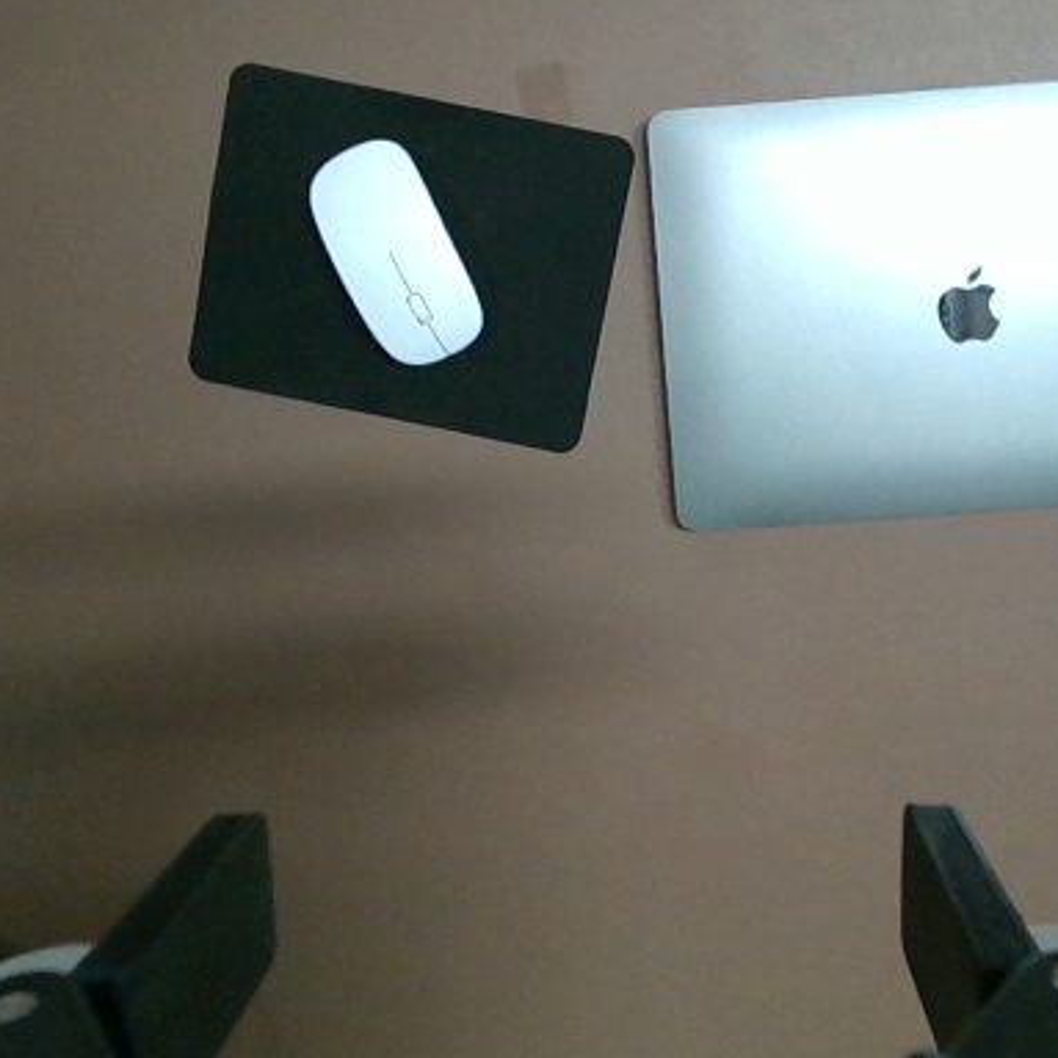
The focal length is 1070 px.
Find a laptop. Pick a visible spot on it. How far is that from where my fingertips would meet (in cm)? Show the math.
Where the fingertips would meet: pixel (593, 833), depth ≈ 16.4 cm
Laptop: pixel (943, 299), depth ≈ 53.4 cm
Ahead = object depth − fingertip depth = 53.4 − 16.4 = 37.0 cm
Right of the fingertips ≈ 15.1 cm
Down from the fingertips ≈ -12.7 cm
Distance = √(ahead² + right² + down²) = √(37.0² + 15.1² + (-12.7)²) = 41.9 cm
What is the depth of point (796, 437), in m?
0.55
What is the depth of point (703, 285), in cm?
53.5
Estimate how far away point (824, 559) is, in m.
0.56
